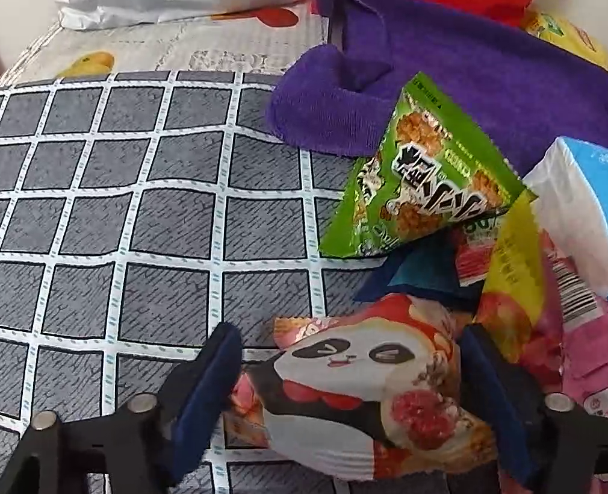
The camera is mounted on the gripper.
[request] Camera-to-point at <76, 236> range? (Unit: mm) Format: JSON
[reply] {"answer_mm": 153}
[request] Camera-to-point at <152, 26> range? (Unit: mm) Format: JSON
[reply] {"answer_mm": 271}
[request] Camera-to-point at <408, 174> range? (Unit: mm) Format: JSON
[reply] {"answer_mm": 130}
[request] Camera-to-point at <34, 302> range? (Unit: mm) Format: JSON
[reply] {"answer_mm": 135}
[request] Camera-to-point at <446, 282> range? (Unit: mm) Format: JSON
[reply] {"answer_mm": 157}
